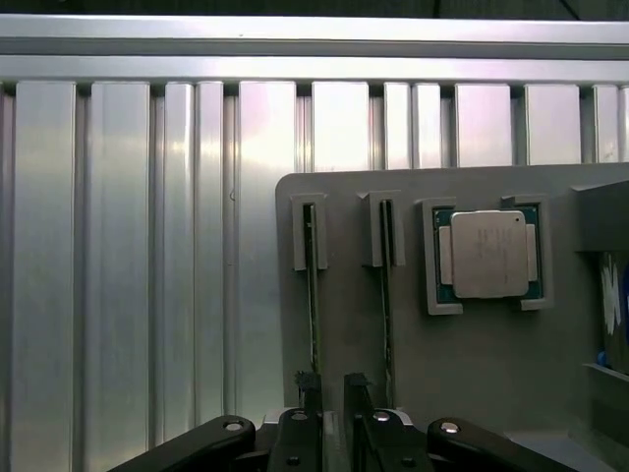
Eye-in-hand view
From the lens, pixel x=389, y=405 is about 0.195 m away.
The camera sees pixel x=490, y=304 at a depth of 0.202 m.
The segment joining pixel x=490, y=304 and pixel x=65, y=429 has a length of 0.234 m.
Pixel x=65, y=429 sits 0.203 m from the camera.
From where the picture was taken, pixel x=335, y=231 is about 0.202 m away.
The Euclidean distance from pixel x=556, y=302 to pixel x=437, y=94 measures 0.130 m.
